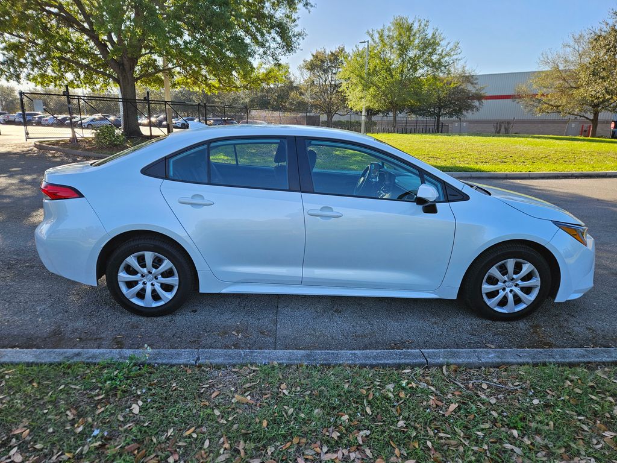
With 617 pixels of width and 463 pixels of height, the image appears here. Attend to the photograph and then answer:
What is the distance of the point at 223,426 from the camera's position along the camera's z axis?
2.27 metres

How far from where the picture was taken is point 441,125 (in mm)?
51062

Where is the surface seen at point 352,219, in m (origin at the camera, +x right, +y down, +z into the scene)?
(0.37, -0.10, 3.35)

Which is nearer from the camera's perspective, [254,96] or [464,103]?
[464,103]

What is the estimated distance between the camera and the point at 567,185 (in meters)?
10.9

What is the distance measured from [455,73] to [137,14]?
4200 cm

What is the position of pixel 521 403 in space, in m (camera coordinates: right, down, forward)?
(1.35, 1.09, 2.51)

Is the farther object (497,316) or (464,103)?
(464,103)

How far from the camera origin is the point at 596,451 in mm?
2160

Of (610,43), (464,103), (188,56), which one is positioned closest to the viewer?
(188,56)

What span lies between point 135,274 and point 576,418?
134 inches

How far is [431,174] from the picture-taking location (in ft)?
11.5

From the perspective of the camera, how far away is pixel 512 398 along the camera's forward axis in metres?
2.56

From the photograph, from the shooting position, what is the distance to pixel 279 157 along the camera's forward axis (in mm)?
3521

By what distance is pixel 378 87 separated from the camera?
34.8 meters

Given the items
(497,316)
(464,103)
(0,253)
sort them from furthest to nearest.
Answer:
(464,103), (0,253), (497,316)

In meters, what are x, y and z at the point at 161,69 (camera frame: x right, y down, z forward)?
(-6.61, -7.28, 17.80)

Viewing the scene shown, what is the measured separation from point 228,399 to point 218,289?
124cm

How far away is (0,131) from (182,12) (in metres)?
20.6

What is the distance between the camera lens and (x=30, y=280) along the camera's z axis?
4195mm

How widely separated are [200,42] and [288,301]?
12.5 metres

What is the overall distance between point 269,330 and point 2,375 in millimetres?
1868

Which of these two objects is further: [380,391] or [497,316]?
[497,316]
